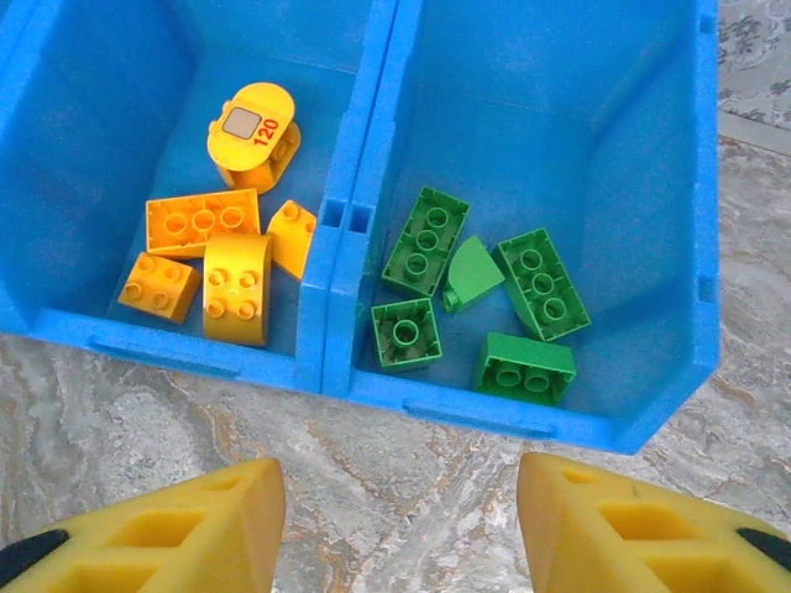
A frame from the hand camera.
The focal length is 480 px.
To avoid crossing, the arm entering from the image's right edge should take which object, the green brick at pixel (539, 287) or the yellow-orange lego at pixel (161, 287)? the green brick
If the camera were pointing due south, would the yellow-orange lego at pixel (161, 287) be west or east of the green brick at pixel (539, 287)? east
